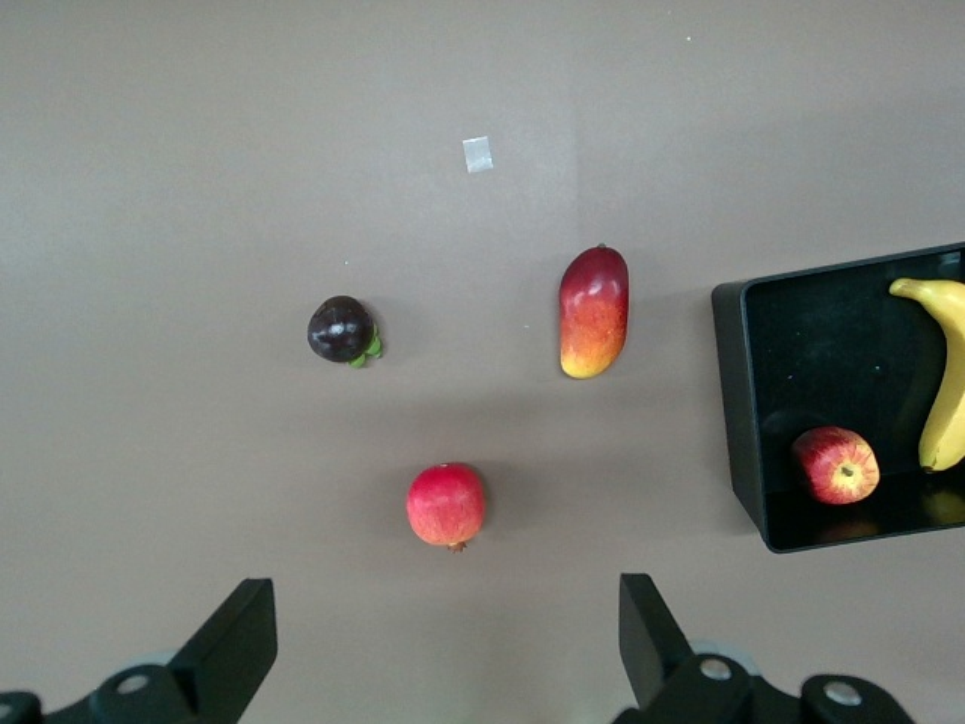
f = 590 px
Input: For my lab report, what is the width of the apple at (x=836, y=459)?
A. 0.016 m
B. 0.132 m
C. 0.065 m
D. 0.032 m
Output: C
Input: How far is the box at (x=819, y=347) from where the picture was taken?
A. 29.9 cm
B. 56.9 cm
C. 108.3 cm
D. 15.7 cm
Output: B
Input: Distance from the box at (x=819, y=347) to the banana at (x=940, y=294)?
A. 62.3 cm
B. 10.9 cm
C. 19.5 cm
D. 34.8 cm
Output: B
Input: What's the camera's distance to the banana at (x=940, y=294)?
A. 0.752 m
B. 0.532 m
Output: B
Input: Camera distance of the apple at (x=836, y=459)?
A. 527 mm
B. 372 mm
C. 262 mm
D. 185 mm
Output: A
